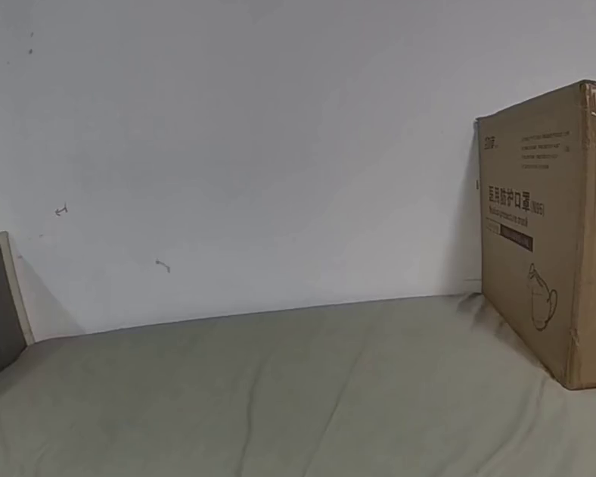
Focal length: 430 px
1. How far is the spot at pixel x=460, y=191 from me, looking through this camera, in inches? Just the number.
44.1
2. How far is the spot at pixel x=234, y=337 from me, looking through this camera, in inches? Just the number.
40.6
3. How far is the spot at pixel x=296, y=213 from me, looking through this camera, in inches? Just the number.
46.5
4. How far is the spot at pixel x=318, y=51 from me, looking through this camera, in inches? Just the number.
43.7
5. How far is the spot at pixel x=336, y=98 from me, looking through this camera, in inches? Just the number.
44.3
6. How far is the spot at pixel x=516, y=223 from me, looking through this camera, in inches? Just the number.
32.1
